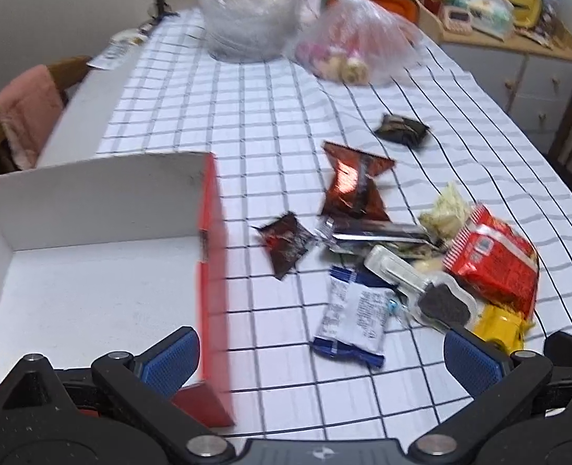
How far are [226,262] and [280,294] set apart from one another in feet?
0.219

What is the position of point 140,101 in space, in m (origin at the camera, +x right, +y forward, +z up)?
(-0.255, 0.619, 0.225)

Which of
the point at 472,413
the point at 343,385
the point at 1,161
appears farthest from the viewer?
the point at 1,161

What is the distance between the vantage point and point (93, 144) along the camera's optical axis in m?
0.539

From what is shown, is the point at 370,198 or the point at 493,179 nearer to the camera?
the point at 370,198

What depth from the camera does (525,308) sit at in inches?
13.00

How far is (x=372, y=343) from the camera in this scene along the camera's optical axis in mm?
316

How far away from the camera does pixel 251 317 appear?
0.352 m

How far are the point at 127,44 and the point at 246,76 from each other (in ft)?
1.245

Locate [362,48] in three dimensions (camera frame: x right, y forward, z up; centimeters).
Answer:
(12.6, 60.9, 31.5)

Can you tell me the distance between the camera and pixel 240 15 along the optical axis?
64.6 cm

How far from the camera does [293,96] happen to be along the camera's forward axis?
617 mm

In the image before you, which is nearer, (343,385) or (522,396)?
(522,396)

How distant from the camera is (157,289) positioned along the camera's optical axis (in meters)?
0.371

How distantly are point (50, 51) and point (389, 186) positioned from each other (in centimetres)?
108.3

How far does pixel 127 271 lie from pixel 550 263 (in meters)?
0.476

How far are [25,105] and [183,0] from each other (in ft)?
1.640

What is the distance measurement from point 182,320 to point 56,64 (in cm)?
74.8

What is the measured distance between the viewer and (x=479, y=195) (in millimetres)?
460

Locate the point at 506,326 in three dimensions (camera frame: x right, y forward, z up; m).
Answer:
(0.201, 0.312, -0.087)

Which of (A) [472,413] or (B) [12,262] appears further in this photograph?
(B) [12,262]

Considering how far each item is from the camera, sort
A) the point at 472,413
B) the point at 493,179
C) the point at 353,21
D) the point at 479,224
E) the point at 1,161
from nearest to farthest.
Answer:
1. the point at 472,413
2. the point at 479,224
3. the point at 493,179
4. the point at 353,21
5. the point at 1,161

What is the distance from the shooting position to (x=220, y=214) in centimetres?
37.3
